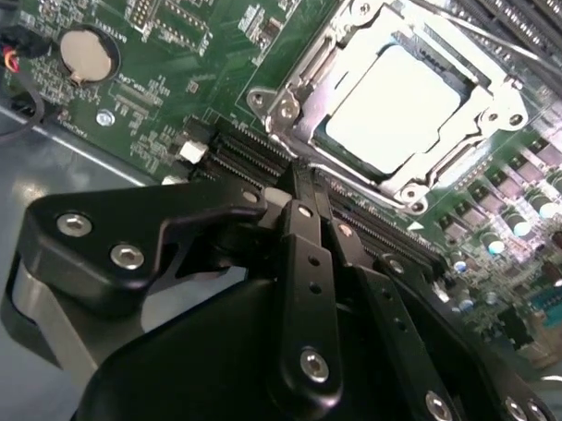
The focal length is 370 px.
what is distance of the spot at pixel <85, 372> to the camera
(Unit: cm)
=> About 6.2 cm
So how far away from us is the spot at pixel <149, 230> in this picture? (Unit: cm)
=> About 7.9 cm
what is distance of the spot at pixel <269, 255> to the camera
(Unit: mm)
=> About 110 mm
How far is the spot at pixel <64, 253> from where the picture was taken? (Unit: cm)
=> About 6.4 cm
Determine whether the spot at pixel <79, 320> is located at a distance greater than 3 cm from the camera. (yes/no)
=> Yes
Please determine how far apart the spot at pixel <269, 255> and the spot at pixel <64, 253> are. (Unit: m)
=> About 0.058 m
